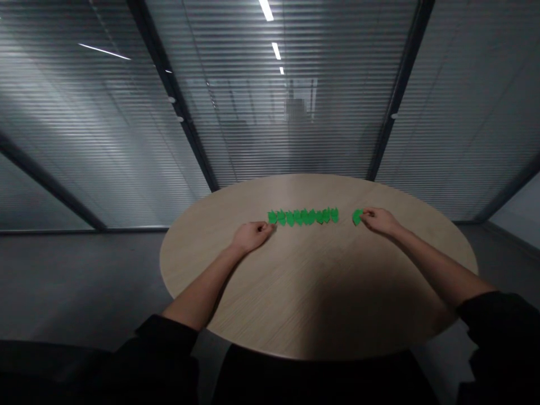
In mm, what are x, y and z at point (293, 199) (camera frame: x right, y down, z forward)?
(91, -15, 664)

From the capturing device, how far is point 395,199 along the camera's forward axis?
61.1cm

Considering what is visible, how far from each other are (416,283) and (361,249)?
0.132m

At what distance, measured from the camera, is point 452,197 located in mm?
1160

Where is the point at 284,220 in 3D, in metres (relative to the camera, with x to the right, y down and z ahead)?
(0.046, 0.075, 0.539)

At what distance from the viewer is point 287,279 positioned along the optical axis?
13.86 inches

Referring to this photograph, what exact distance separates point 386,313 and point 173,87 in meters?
1.332

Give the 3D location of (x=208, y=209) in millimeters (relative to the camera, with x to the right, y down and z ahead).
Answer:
(-208, 32, 649)

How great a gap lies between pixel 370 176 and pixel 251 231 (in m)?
1.060

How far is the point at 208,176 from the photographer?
4.131 ft

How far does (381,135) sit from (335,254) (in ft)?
3.259

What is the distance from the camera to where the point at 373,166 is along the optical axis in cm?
107.6

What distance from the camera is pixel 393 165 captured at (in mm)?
1055

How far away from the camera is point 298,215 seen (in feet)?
1.785

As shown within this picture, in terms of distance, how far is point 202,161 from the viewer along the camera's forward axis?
1.177 metres

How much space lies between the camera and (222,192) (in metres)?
0.763

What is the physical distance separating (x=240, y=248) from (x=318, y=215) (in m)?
0.265
